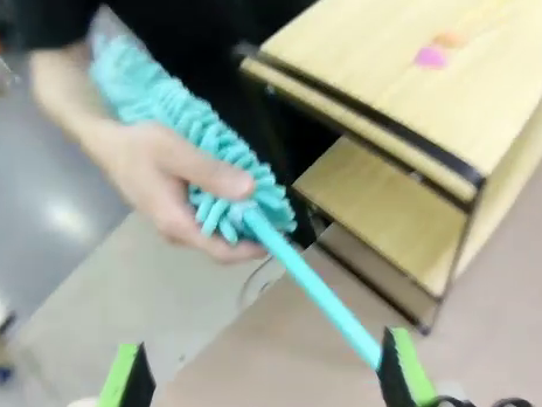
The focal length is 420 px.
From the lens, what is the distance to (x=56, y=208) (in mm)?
2132

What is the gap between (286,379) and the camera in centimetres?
51.4

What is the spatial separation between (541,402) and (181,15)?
2.063 ft

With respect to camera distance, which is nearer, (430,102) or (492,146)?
(492,146)

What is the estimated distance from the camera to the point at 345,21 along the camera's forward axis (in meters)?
0.314

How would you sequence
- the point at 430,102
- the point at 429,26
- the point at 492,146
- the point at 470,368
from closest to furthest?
1. the point at 492,146
2. the point at 430,102
3. the point at 429,26
4. the point at 470,368

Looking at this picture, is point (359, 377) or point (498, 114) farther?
point (359, 377)

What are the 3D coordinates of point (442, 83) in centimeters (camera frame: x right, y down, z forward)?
(11.6, -8.1, 26.3)

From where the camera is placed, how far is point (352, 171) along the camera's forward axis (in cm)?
45.8

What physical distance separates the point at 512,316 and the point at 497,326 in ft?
0.086

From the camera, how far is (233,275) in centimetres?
163.9

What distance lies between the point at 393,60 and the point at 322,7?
0.284 ft

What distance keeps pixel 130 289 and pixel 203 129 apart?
1571mm

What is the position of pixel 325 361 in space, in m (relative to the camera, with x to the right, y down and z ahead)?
(0.072, 0.202, 0.514)

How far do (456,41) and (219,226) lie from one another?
221 mm

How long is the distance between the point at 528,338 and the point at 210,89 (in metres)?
0.523

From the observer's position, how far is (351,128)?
26.8 cm

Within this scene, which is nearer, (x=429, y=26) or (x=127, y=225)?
(x=429, y=26)

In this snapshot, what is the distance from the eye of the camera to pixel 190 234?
29.4 centimetres

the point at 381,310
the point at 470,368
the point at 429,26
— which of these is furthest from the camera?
the point at 381,310

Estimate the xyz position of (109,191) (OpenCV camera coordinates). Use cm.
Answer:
(-83.5, -7.1, 208.0)

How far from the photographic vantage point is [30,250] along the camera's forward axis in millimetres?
2009

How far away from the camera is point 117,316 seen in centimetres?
166.7
